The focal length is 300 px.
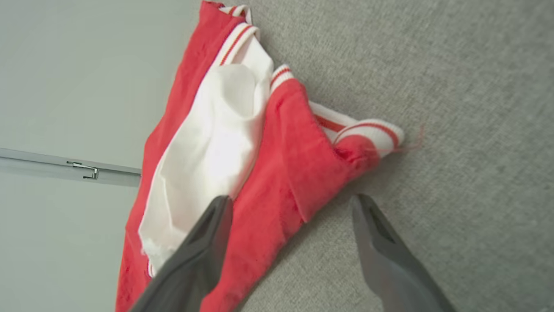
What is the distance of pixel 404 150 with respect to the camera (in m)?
0.103

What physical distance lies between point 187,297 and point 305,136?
2.25 inches

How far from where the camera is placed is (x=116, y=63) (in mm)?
677

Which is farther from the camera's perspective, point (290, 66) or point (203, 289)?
point (290, 66)

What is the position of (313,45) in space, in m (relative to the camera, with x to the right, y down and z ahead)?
(0.017, -0.049, 0.138)

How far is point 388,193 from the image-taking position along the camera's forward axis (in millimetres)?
107

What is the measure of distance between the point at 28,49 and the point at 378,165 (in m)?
0.754

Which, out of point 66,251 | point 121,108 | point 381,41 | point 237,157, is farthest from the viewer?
point 66,251

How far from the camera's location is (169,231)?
0.149 m

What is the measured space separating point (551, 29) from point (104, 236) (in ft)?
3.546

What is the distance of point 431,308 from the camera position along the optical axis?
63mm

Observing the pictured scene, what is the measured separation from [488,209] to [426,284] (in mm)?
35

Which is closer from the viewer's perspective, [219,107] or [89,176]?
[219,107]

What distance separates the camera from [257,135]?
0.127m

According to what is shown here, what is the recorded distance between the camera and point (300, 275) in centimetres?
13.7

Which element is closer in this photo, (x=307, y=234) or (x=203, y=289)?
(x=203, y=289)

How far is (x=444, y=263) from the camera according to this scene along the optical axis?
9.4 cm

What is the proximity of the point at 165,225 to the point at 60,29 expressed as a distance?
65.2 cm

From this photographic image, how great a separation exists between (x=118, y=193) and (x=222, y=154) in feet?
2.780

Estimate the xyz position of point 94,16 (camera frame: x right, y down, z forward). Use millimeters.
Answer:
(-361, -276, 613)

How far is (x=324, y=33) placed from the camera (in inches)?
5.27

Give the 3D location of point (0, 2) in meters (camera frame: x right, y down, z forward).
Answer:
(-0.499, -0.279, 0.545)

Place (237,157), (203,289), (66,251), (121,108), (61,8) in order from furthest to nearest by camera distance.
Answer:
1. (66,251)
2. (121,108)
3. (61,8)
4. (237,157)
5. (203,289)
